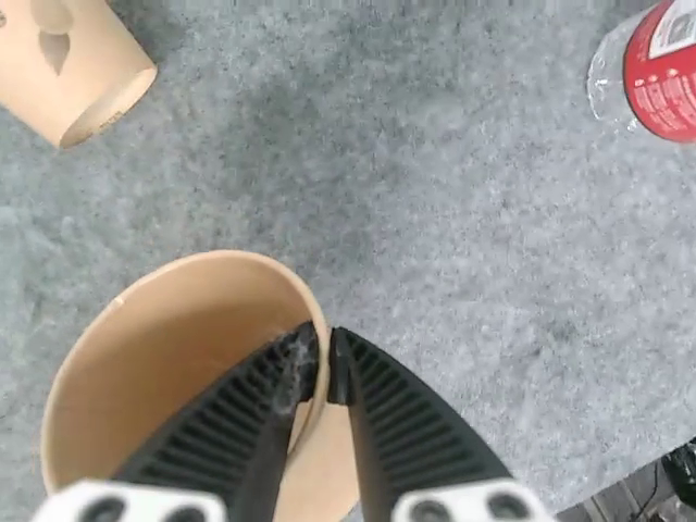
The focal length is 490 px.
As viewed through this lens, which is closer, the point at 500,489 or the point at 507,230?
the point at 500,489

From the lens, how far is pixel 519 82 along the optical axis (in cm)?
24.3

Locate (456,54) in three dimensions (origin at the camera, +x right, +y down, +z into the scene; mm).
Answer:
(47, -100, 238)

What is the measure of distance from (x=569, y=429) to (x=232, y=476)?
9.73 inches

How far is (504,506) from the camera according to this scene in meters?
0.076

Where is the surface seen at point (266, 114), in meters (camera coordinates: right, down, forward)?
(-0.044, -0.070, 0.235)

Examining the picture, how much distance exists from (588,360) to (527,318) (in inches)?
1.72

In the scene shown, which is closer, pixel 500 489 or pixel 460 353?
pixel 500 489

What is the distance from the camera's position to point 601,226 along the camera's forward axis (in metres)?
0.259

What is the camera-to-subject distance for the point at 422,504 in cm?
7.6

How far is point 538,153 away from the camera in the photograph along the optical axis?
250 millimetres

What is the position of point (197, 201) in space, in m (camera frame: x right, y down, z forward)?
(-0.079, -0.029, 0.240)

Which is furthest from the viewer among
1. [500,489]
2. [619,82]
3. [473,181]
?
[473,181]

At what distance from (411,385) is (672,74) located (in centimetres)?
16.4

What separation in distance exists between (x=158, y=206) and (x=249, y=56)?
0.084 meters

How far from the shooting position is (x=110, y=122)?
0.229 meters

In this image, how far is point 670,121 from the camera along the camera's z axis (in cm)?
19.8

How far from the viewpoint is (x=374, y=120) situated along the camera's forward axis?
9.45 inches

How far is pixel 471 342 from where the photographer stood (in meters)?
0.265

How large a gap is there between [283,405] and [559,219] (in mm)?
202

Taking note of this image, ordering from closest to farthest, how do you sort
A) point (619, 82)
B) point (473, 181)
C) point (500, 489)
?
1. point (500, 489)
2. point (619, 82)
3. point (473, 181)

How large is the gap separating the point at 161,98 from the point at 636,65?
20.8 cm
